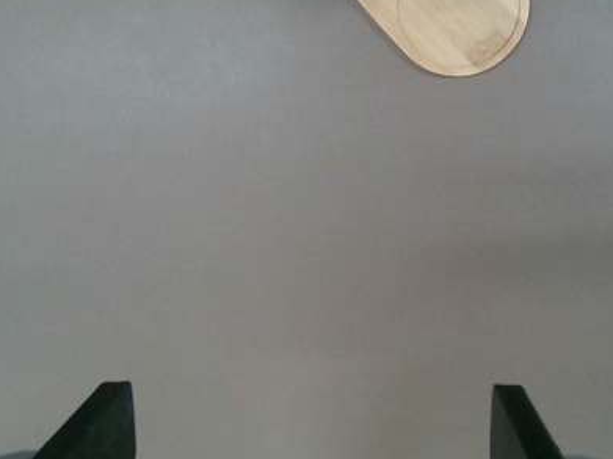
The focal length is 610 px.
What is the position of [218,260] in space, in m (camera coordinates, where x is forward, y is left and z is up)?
(0.663, 0.093, -0.033)

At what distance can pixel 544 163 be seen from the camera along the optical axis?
1.985ft

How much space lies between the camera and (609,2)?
566mm

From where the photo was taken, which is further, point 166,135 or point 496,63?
point 166,135

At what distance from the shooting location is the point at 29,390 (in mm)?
718

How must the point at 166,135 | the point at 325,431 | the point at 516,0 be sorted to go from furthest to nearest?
the point at 325,431 → the point at 166,135 → the point at 516,0

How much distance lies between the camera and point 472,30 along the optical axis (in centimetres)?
57.9

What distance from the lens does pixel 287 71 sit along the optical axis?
0.615 meters

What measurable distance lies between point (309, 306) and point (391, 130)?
0.679 feet

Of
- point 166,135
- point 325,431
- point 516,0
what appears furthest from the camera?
point 325,431

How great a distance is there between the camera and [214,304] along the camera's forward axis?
67.4cm

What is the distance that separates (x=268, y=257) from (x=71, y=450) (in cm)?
53.3

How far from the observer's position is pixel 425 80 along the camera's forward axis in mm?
601

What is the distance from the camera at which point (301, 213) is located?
643mm

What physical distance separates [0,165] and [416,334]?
481 mm

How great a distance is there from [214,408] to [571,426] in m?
0.396

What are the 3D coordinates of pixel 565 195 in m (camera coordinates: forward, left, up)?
(0.609, -0.268, 0.036)

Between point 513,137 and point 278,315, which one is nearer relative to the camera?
point 513,137

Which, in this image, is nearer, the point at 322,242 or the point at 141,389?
the point at 322,242

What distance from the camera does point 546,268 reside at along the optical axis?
0.627 metres

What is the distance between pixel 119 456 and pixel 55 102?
0.573m

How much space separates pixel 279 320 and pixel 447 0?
1.230 feet

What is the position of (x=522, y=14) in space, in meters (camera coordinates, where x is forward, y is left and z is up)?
(0.569, -0.212, 0.210)
